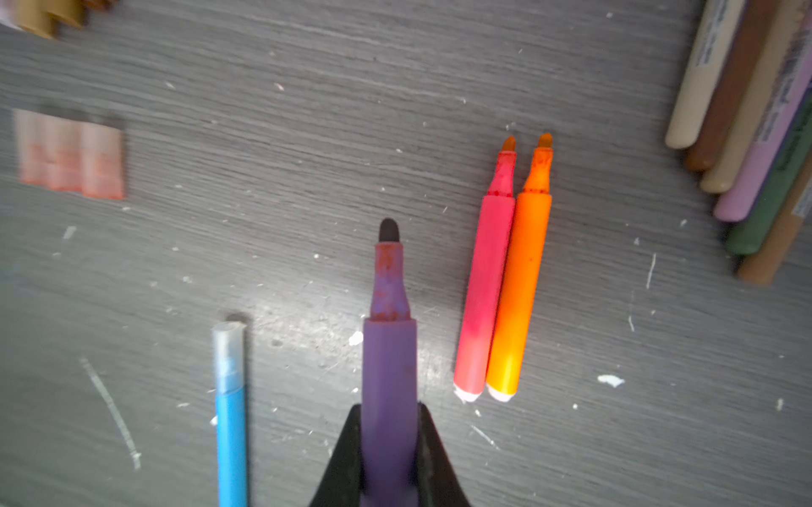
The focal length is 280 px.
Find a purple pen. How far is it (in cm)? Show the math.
Pixel: (390, 326)
Edges: (363, 362), (416, 362)
Apparent span = 416 - 363 = 53 px
Actual span ≈ 1.4 cm
Distance from the camera = focal length × actual span / apparent span = 280 × 1.4 / 53 = 7.4 cm
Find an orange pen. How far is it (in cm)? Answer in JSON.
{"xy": [534, 201], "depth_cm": 12.7}
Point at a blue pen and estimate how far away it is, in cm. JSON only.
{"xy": [226, 333], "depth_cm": 16.0}
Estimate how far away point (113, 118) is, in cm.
16.0
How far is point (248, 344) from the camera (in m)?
0.17
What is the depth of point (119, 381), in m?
0.19
